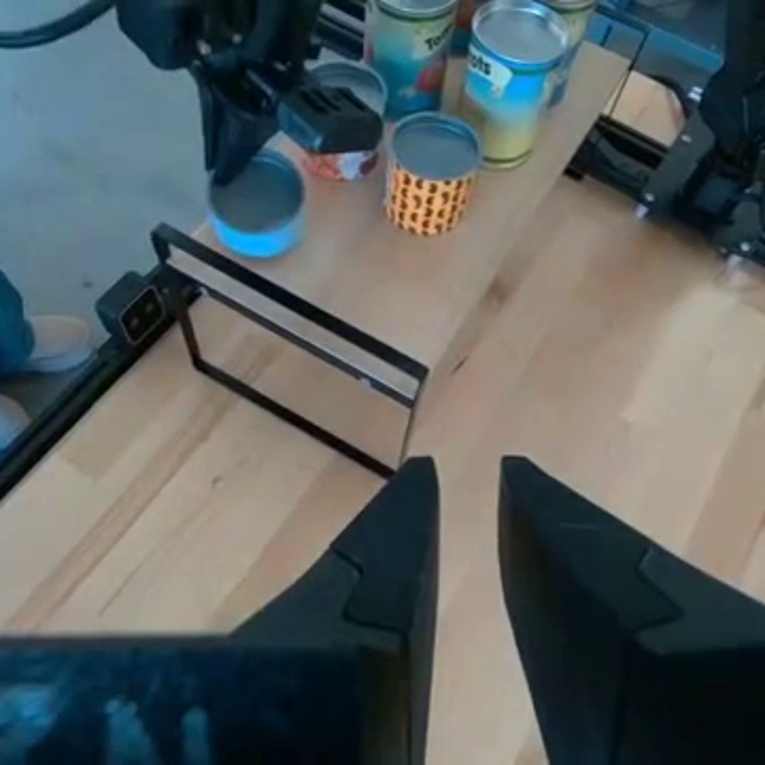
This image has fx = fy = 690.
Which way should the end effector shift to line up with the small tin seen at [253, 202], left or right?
left
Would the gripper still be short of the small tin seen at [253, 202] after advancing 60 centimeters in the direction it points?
no
